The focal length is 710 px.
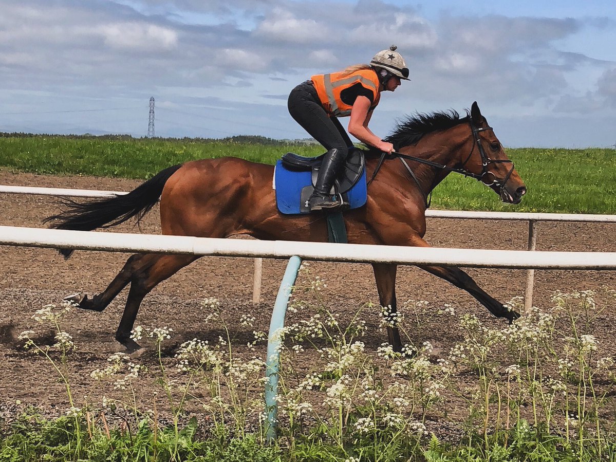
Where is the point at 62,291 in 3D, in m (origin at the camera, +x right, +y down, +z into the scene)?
(-2.43, 0.60, 7.03)

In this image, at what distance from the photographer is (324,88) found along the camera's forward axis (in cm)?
538

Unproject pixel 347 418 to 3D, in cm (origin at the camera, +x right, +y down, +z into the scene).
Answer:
(14, 68, 259)

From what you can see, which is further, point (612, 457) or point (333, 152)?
point (333, 152)

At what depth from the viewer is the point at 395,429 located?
2.80 meters

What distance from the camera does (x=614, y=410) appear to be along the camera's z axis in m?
3.62

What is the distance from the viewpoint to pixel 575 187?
1863cm

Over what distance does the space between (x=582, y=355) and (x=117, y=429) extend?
183 centimetres

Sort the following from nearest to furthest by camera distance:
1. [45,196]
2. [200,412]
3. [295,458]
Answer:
[295,458] < [200,412] < [45,196]

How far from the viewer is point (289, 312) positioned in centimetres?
645

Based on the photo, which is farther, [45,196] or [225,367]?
[45,196]

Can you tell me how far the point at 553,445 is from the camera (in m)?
2.73

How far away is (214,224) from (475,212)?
233 centimetres

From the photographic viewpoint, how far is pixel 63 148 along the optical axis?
21.1 m

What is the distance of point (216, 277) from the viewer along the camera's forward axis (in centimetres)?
844

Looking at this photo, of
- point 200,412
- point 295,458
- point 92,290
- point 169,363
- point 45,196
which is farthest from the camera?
point 45,196

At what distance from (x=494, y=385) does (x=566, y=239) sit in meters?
8.72

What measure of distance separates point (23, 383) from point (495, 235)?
9389 millimetres

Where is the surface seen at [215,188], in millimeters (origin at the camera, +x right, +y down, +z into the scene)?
(-666, -303, 5125)

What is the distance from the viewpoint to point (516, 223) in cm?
1375

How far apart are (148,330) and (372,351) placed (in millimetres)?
1697

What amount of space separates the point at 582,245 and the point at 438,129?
653cm

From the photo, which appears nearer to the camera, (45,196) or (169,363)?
(169,363)
